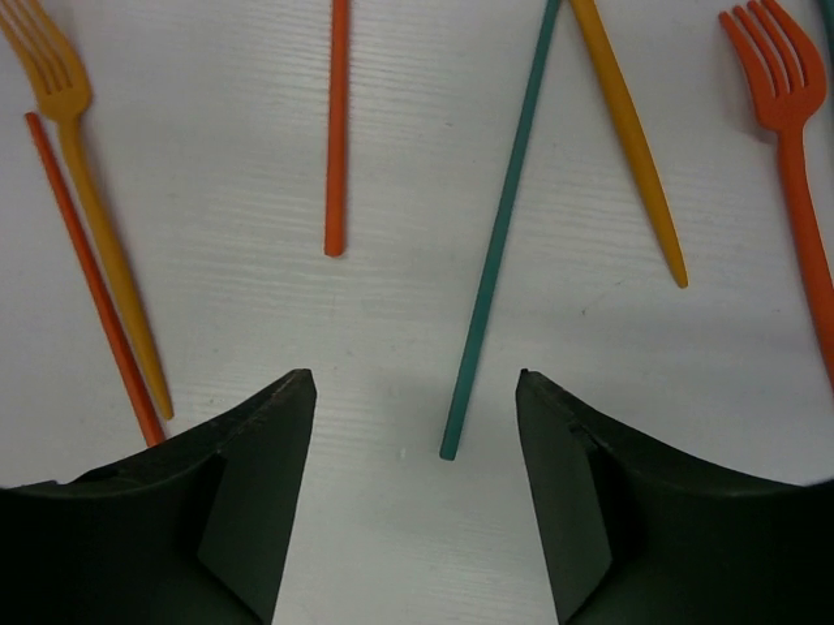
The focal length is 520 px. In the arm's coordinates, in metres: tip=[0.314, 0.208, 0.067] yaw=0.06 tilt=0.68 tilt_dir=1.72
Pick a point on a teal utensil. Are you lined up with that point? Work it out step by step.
Teal utensil: pixel (490, 272)
Where the gripper would land if it went straight down: (426, 333)
Error right in the picture ~ 0.027 m
Error up in the picture ~ 0.025 m
Picture right, in the arm's axes = (cos(yaw), sin(yaw)) = (cos(0.06), sin(0.06)) = (0.998, 0.060)
Picture up, in the arm's axes = (-sin(yaw), cos(yaw)) = (-0.060, 0.998)
Move = error right * picture right + error up * picture up = 0.027 * (0.998, 0.060) + 0.025 * (-0.060, 0.998) = (0.025, 0.027) m
New position = tip + move = (0.314, 0.208) + (0.025, 0.027) = (0.339, 0.235) m
Length of the move = sqrt(0.025**2 + 0.027**2) = 0.037 m
Lined up (within 0.02 m)? 0.037 >= 0.02, so no
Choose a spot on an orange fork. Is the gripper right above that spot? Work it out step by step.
Orange fork: pixel (786, 87)
Where the gripper would land if it went straight down: (426, 333)
Error right in the picture ~ 0.128 m
Error up in the picture ~ 0.091 m
Picture right, in the arm's axes = (cos(yaw), sin(yaw)) = (cos(0.06), sin(0.06)) = (0.998, 0.060)
Picture up, in the arm's axes = (-sin(yaw), cos(yaw)) = (-0.060, 0.998)
Move = error right * picture right + error up * picture up = 0.128 * (0.998, 0.060) + 0.091 * (-0.060, 0.998) = (0.122, 0.098) m
New position = tip + move = (0.314, 0.208) + (0.122, 0.098) = (0.436, 0.306) m
Length of the move = sqrt(0.122**2 + 0.098**2) = 0.156 m
Lined up (within 0.02 m)? 0.156 >= 0.02, so no
